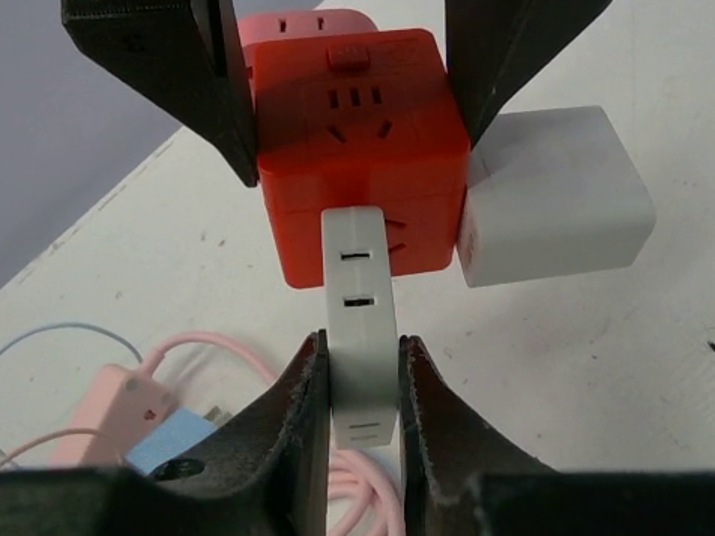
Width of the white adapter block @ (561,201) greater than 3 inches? No
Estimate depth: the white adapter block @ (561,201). The depth is 17.5 centimeters.
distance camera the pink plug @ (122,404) I'd estimate 35.2 centimeters.
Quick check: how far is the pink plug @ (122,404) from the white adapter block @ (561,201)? I'd say 30.0 centimeters.
